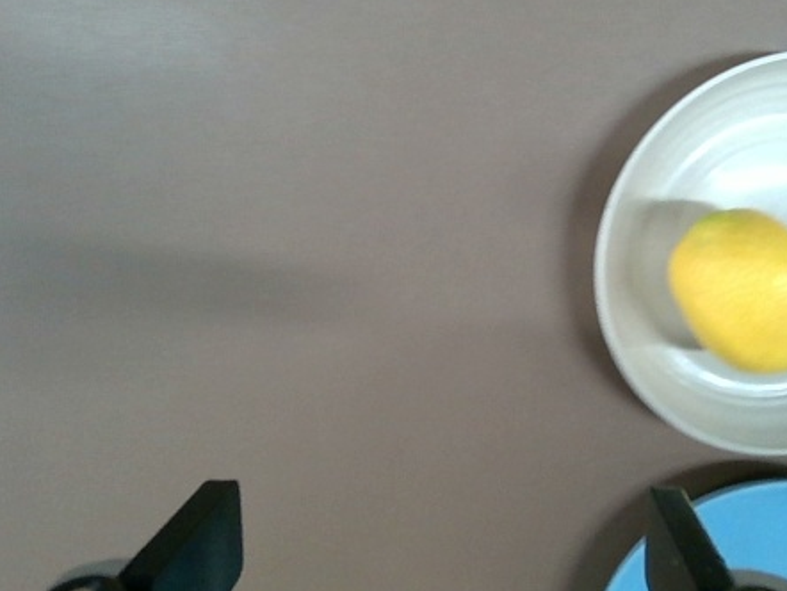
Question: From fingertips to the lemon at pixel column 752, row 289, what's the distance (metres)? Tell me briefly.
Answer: 0.18 metres, roughly.

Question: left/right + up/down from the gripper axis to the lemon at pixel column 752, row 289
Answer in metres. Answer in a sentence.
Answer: Move the gripper 0.12 metres to the right and 0.04 metres up.

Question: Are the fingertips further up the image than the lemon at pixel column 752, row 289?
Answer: No.

